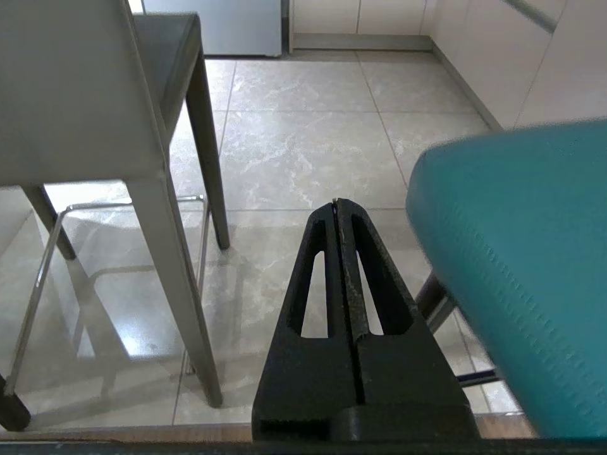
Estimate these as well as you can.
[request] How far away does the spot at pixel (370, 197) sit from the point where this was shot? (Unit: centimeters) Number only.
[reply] 119.1
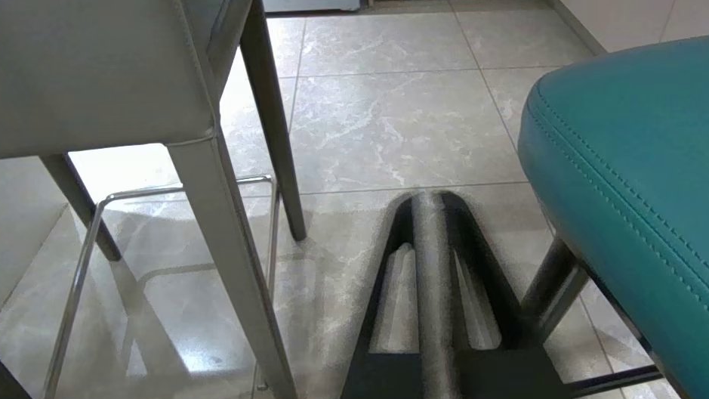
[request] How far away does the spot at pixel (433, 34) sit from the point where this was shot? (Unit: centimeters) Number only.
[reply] 175.0
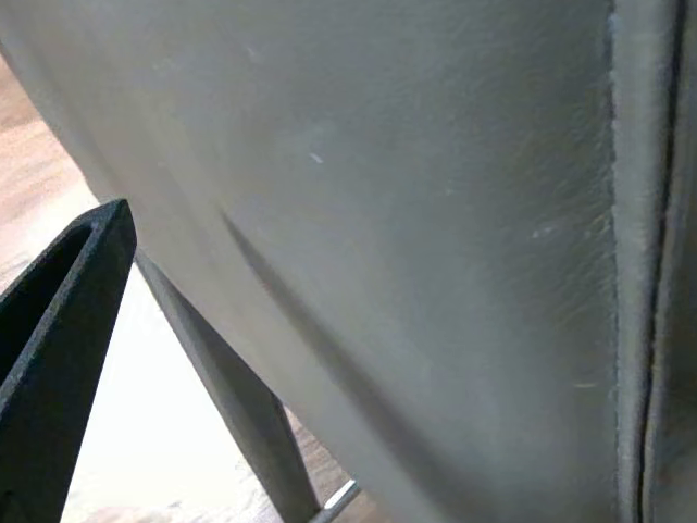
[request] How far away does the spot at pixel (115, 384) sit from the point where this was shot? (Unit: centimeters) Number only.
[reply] 98.3
